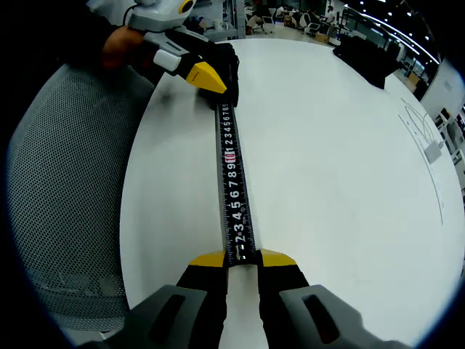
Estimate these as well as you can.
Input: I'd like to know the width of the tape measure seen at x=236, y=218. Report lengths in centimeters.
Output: Approximately 2.5 centimeters
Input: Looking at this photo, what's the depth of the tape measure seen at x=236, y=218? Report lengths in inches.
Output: Approximately 5.0 inches
